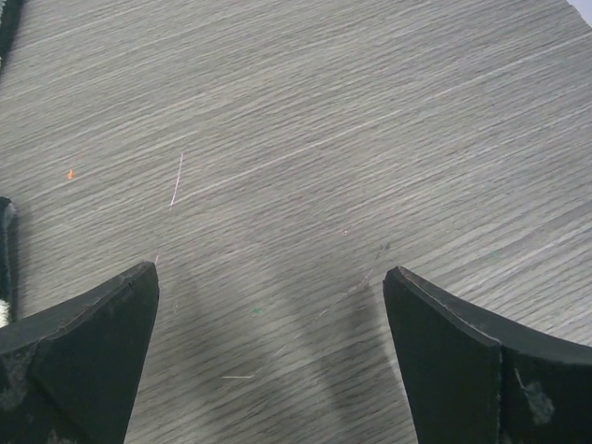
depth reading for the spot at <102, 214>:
18.5 centimetres
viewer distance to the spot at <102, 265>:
17.7 centimetres
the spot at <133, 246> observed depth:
18.0 centimetres
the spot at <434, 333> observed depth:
10.4 centimetres
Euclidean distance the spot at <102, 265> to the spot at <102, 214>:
2.5 centimetres
